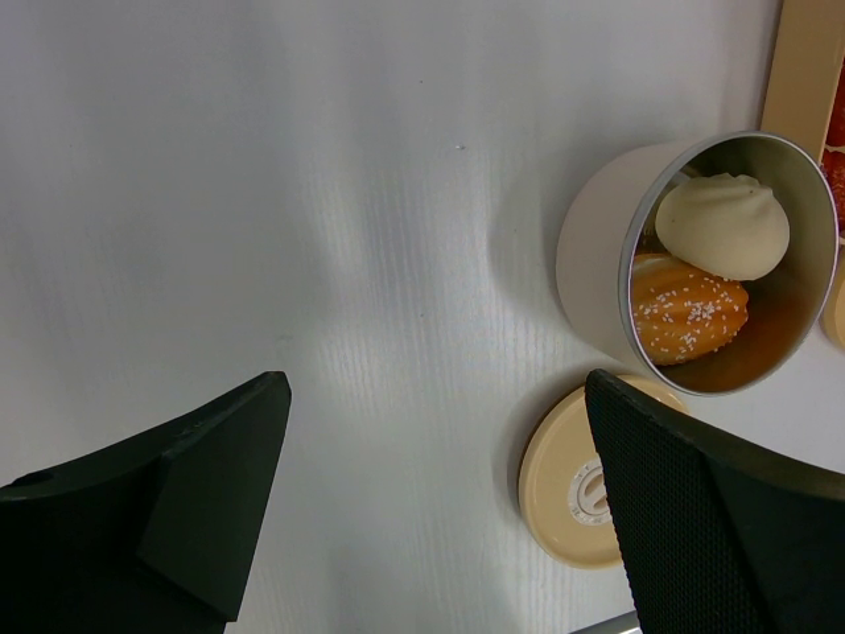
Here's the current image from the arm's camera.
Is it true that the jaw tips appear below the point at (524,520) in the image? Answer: No.
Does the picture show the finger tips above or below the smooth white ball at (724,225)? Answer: In the picture, the finger tips are below the smooth white ball at (724,225).
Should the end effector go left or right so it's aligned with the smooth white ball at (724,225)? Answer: That's right.
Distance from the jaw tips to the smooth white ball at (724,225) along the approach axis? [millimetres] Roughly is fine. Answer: Something like 98 mm.
